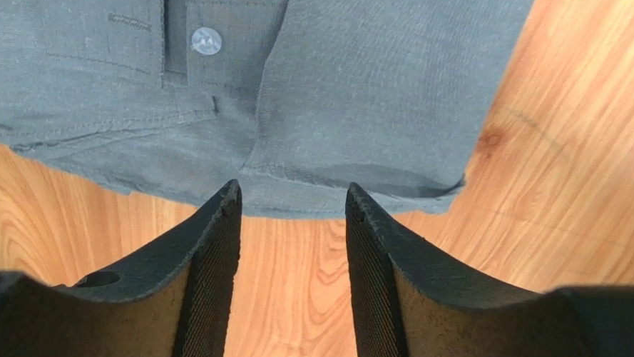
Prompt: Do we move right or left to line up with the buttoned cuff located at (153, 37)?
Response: left

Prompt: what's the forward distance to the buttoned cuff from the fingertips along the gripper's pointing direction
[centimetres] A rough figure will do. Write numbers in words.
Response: eight centimetres

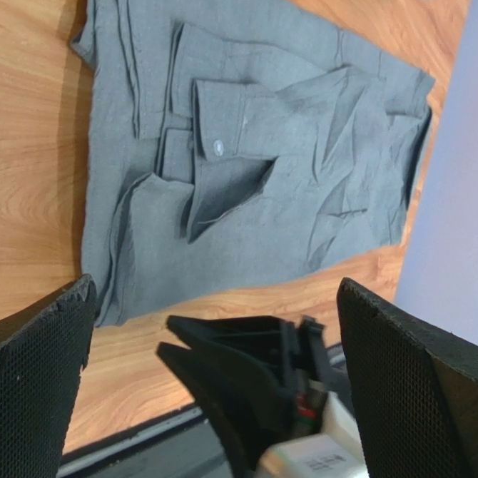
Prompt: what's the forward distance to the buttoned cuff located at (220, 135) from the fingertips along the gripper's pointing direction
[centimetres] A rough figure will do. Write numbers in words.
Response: eighteen centimetres

